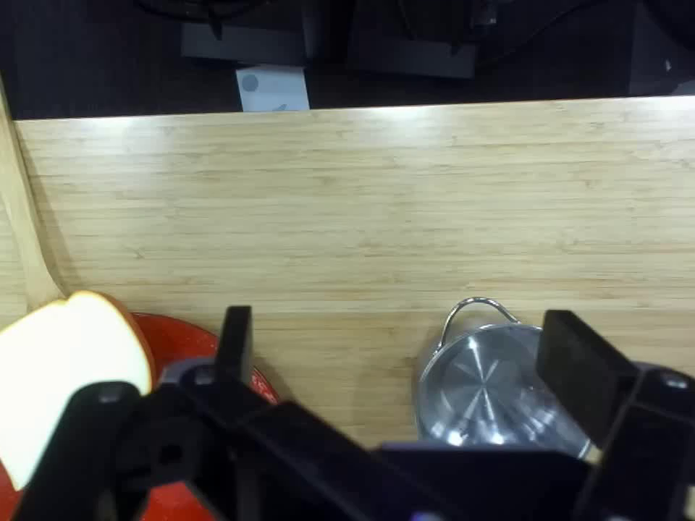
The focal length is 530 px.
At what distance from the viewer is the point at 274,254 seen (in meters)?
0.400

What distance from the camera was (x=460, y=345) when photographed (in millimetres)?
380

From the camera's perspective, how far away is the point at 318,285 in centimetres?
40.4

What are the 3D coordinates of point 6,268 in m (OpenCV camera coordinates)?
(-0.270, 0.007, 0.399)

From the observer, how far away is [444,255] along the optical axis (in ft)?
1.320

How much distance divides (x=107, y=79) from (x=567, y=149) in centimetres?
101.2

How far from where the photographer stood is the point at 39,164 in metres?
0.387

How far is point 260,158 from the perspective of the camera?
1.274 ft

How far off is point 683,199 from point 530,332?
0.147 metres

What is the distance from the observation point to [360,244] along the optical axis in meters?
0.400

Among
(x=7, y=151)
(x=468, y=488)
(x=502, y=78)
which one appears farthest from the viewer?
(x=502, y=78)

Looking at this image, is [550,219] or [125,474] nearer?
[125,474]

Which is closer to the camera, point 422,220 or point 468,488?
point 468,488

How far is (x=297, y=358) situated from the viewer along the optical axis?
412mm

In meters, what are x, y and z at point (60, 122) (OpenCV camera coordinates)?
(-0.216, -0.104, 0.383)

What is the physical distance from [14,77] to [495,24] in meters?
1.002

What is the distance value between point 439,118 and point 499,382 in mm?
195

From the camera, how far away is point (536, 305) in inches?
16.13

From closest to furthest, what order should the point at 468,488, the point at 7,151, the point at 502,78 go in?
the point at 468,488 < the point at 7,151 < the point at 502,78

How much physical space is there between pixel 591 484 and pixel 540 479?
13 mm

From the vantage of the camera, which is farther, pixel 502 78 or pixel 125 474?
pixel 502 78

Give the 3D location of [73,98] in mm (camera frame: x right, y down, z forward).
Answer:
(-588, -348, 1096)

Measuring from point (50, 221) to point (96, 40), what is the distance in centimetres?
86.8
